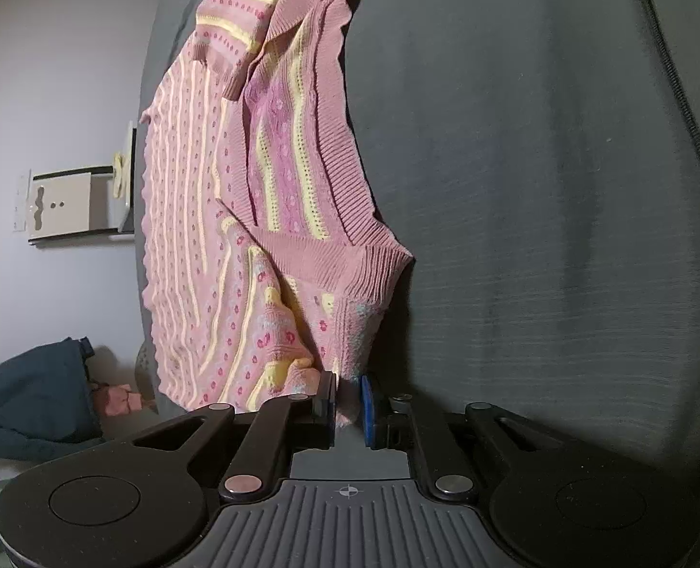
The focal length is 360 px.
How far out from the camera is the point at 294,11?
18.1cm

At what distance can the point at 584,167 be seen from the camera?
0.096 meters

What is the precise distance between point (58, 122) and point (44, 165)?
0.262 meters

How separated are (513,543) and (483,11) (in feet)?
0.555

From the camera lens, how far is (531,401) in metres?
0.115

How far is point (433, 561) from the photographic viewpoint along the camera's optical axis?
0.041m

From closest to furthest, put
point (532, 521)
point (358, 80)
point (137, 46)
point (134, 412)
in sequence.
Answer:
point (532, 521)
point (358, 80)
point (134, 412)
point (137, 46)

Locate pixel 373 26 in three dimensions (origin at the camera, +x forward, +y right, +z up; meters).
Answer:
(0.152, 0.013, 0.134)

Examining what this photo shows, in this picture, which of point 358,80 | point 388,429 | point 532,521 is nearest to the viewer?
point 532,521

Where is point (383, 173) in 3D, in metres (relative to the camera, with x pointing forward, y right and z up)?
(0.160, 0.016, 0.051)

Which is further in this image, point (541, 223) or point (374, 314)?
point (374, 314)

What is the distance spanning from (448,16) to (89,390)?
4.843 ft

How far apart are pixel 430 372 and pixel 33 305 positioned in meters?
1.797

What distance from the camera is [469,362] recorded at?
0.136 meters

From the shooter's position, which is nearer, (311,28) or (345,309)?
(345,309)

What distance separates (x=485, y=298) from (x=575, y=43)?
104 millimetres

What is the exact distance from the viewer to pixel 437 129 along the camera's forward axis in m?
0.135

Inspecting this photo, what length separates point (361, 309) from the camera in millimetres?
140

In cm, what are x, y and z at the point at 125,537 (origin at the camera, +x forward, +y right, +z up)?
(3.8, -3.5, -4.0)

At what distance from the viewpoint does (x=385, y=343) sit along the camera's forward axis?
0.556ft

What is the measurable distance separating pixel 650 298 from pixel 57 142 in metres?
2.109

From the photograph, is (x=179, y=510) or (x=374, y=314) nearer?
(x=179, y=510)

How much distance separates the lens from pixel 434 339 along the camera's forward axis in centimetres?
14.8
